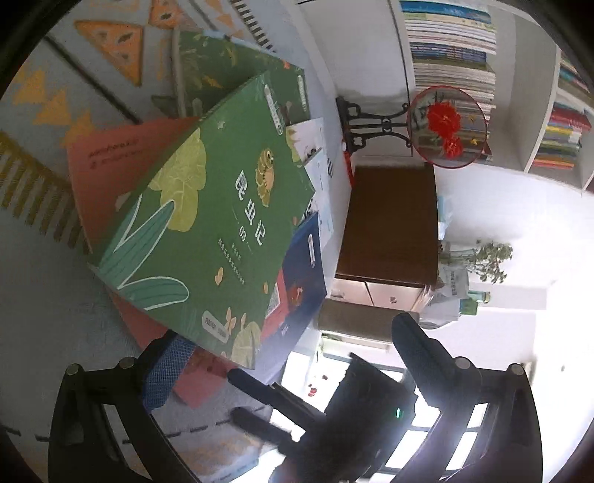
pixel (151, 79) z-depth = 10 cm.
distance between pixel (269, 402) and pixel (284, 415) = 2 cm.
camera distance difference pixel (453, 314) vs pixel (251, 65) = 75 cm.
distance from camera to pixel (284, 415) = 18 cm.
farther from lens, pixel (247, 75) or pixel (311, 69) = Pixel (311, 69).
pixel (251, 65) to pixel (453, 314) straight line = 125 cm.
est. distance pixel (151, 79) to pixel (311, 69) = 32 cm.
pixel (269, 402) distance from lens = 19 cm.
